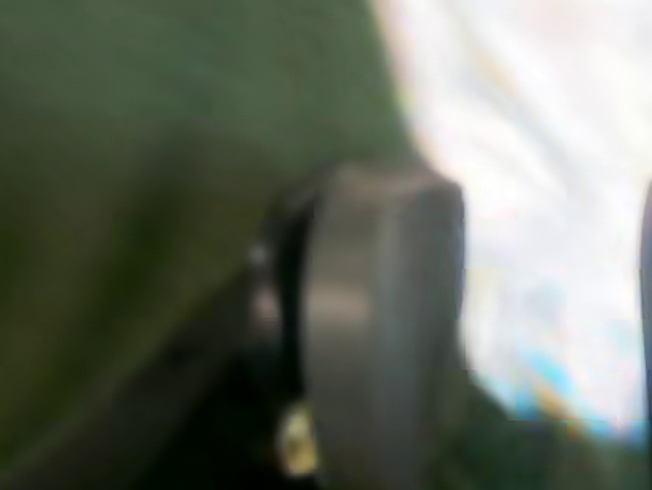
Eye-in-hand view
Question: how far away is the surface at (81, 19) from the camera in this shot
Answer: About 22.5cm.

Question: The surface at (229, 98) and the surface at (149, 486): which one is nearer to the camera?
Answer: The surface at (149, 486).

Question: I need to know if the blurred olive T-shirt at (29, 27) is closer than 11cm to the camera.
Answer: Nope.

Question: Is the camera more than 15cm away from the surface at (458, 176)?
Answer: Yep.

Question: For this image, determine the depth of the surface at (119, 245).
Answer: About 22.1cm.

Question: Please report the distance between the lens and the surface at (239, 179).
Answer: About 21.6cm.

